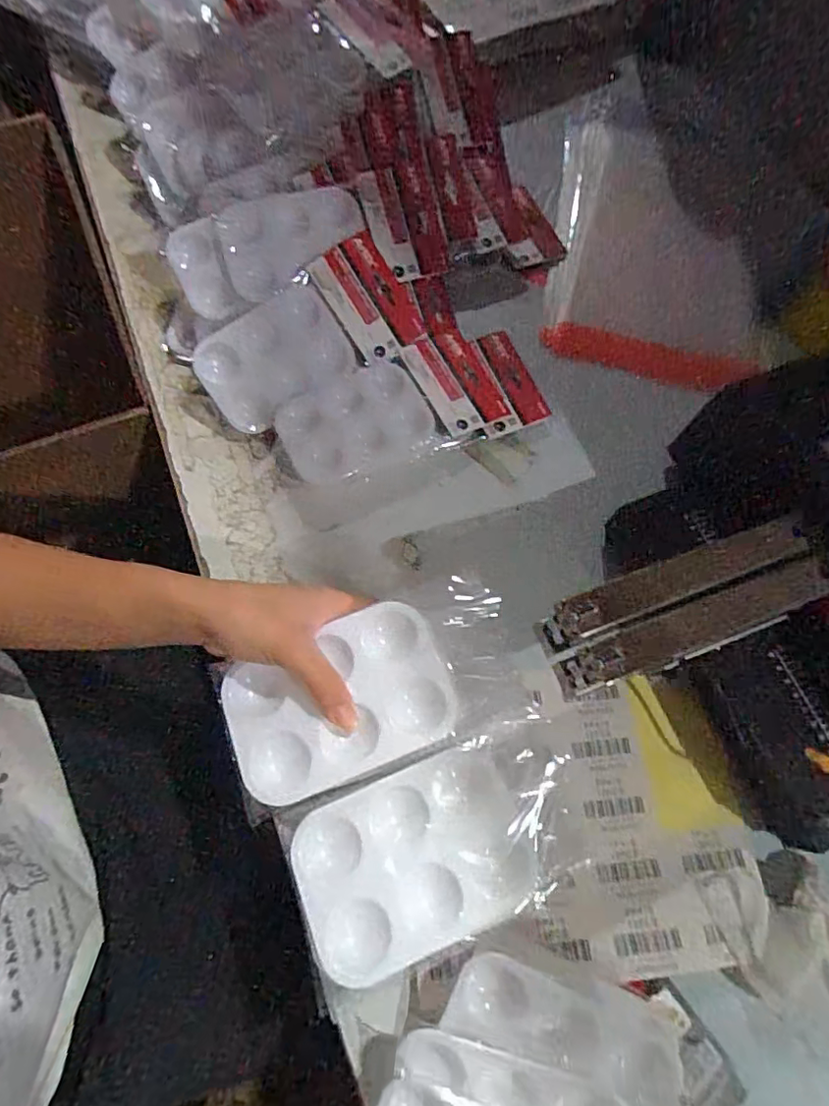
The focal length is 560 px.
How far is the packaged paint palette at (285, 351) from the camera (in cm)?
48.1
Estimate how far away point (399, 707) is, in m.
0.32
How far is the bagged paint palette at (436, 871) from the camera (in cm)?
31.6
